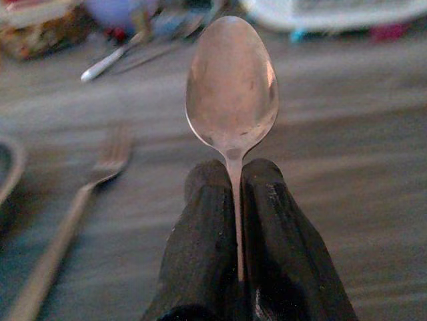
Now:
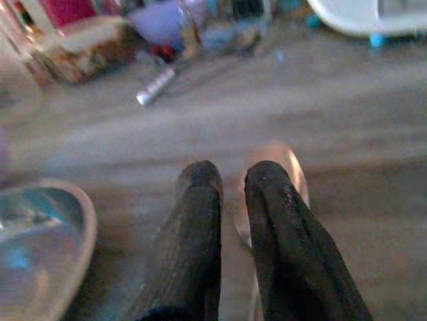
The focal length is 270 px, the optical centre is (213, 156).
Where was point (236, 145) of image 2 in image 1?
[164, 113]
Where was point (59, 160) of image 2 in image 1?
[0, 125]
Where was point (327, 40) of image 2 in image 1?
[262, 32]
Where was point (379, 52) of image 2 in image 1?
[298, 44]
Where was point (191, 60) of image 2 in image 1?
[140, 43]
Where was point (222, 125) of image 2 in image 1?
[156, 98]
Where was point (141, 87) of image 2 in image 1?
[90, 65]
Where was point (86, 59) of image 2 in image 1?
[34, 36]
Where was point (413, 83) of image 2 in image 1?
[314, 70]
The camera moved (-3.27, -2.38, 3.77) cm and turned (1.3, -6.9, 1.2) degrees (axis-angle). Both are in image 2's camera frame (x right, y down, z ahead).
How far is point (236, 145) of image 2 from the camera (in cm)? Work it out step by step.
Same point in image 1: (164, 113)
Lens distortion: small
Without the rotation = (164, 113) rotated by (-1.3, 6.9, -1.2) degrees = (196, 121)
Parallax in x = 196 - 236 = -40 px
Pixels from centre = 196 - 213 = -17 px
Depth = (focal length * move right - pixels from centre * move ahead) / parallax = (270 * (-3.27) - (-17) * 3.77) / (-40) = (-882.9 - (-64.09)) / (-40) = -818.81 / (-40) = 20.5 cm
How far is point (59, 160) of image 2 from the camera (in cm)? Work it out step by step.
Same point in image 1: (0, 125)
Lens distortion: small
Without the rotation = (0, 125) rotated by (-1.3, 6.9, -1.2) degrees = (48, 137)
Parallax in y = 137 - 160 = -23 px
Pixels from centre = 137 - 156 = -19 px
Depth = (focal length * move down - pixels from centre * move ahead) / parallax = (270 * (-2.38) - (-19) * 3.77) / (-23) = (-642.6 - (-71.63)) / (-23) = -570.97 / (-23) = 24.8 cm
